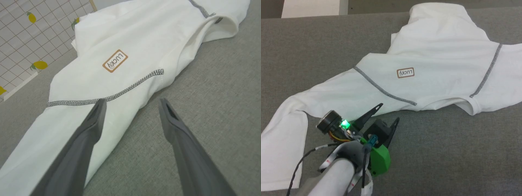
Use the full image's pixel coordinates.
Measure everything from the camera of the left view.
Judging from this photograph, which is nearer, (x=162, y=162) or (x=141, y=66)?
(x=162, y=162)

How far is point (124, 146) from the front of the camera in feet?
0.489

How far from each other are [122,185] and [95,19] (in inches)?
10.97

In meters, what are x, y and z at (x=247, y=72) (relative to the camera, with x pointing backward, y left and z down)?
(-0.157, -0.141, -0.031)

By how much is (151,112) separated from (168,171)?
63 mm

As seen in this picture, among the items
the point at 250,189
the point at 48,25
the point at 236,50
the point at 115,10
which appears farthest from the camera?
the point at 48,25

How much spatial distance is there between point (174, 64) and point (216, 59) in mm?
66

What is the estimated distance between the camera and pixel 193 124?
14.3cm

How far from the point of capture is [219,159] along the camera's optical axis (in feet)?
0.407

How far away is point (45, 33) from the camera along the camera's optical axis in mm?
645

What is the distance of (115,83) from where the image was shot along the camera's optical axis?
0.629 feet

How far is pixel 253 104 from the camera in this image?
0.139 meters

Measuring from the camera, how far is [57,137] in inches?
6.60

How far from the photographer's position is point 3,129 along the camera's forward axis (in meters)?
0.222

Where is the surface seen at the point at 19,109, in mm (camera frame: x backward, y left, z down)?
(-238, 207, 22)

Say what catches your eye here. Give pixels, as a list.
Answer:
- sleeve [68,131]

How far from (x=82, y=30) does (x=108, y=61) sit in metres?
0.088

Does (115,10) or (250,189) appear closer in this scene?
(250,189)
